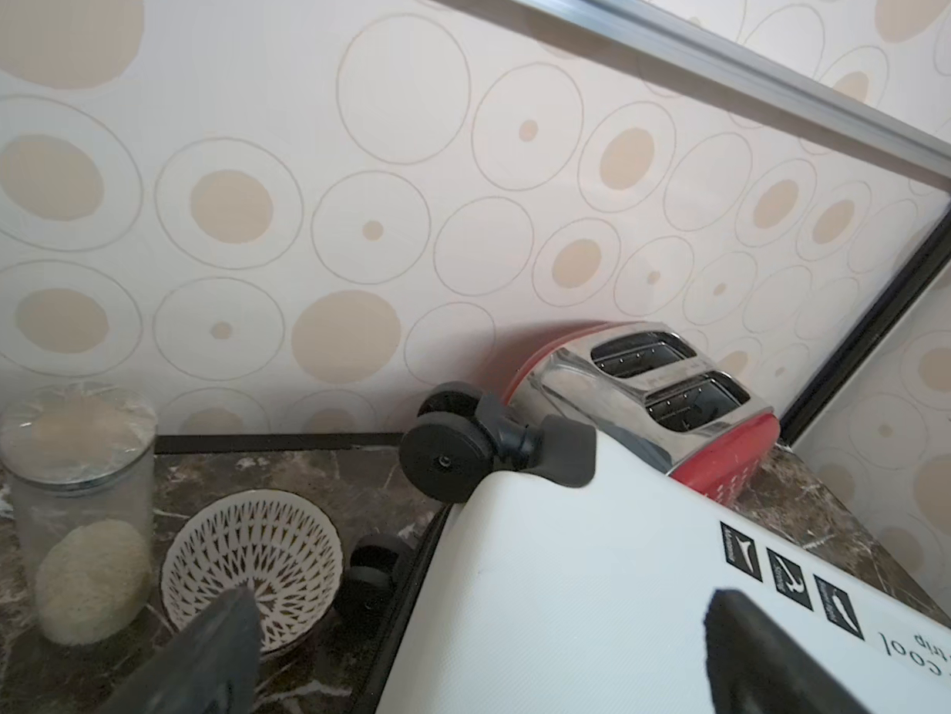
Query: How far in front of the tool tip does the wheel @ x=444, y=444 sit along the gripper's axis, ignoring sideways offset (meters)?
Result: The wheel @ x=444, y=444: 0.173 m.
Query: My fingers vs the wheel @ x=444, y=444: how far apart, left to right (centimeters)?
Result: My estimate is 2.2 cm left.
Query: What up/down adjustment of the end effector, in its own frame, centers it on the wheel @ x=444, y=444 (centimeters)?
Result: It's 10.6 cm down.
